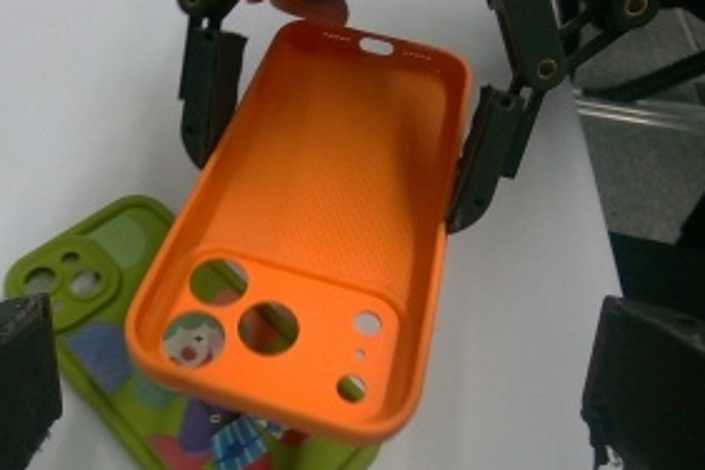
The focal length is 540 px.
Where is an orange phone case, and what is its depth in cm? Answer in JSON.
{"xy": [313, 211], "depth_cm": 17.1}
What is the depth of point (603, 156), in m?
1.349
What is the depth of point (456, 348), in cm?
22.8
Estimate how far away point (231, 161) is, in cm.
17.8
